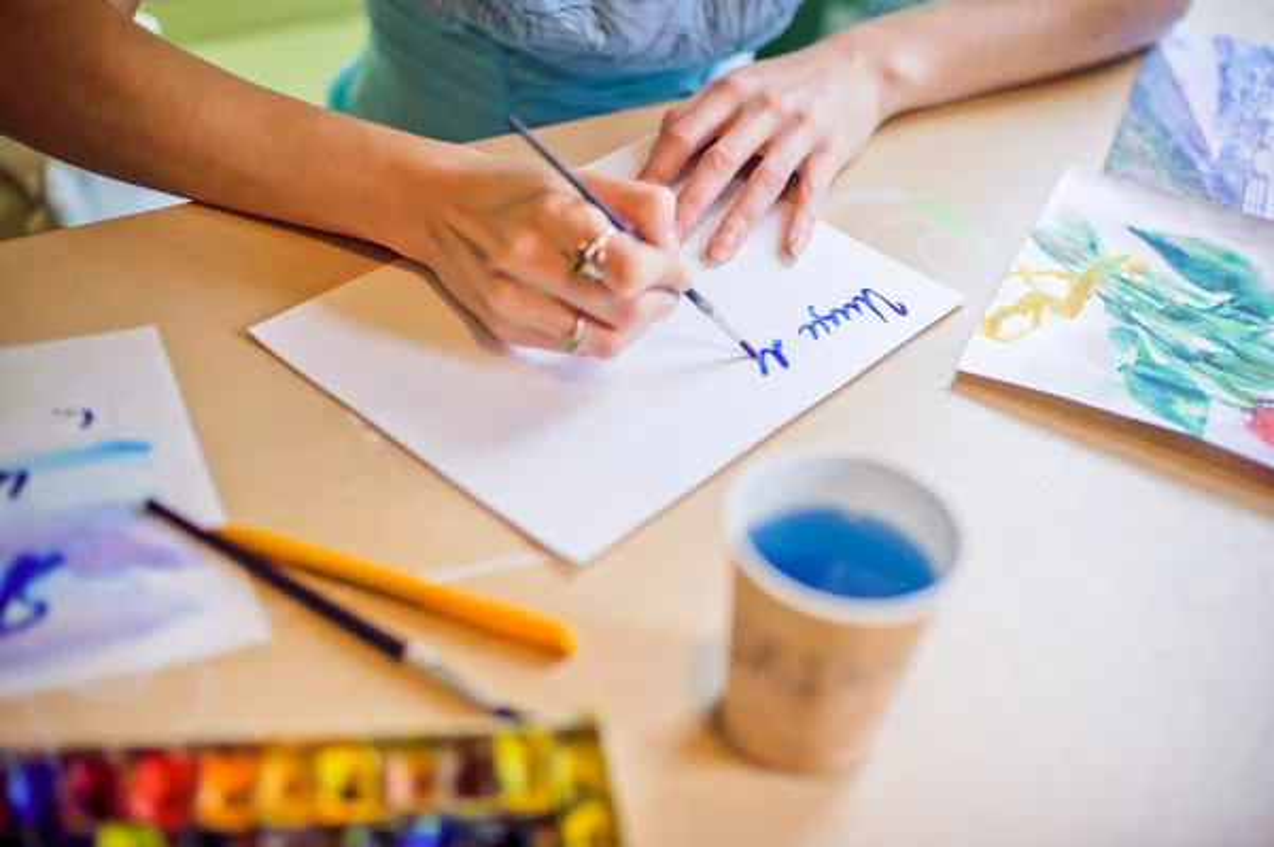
Is the camera closer to the paper with blue paint seen at [616, 406] than to the point at [854, 43]? True or false?
True.

What distance is the paintbrush seen at [342, 614] from the camera at? I need it in mm. A rough figure will do. Tell me briefly.
Roughly 604 mm from the viewpoint.

Camera distance of the point at [1226, 618]? I need it in mm. A rough figure will do. Answer in a sentence.
It's roughly 641 mm from the lens.

From where this photo was taken, how far away is the point at [897, 557]? I need it in mm. A rough figure will do. Answer in a sentence.
The depth is 571 mm.

Say the depth of the point at [746, 85]. I need it in mm. A rough figure will do. Tell me briefly.
843 mm from the camera.

How far is the paper with blue paint seen at [616, 406] to the paintbrush seen at [342, 614]? I need it in mm. A rough figure will do. Tell me briefly.
~156 mm

In three-dimensional space, how far apart are the point at [854, 43] and the point at [1226, 618]? I need it in mm. A rough figure will do. Tell me briefly.
Just about 393 mm.

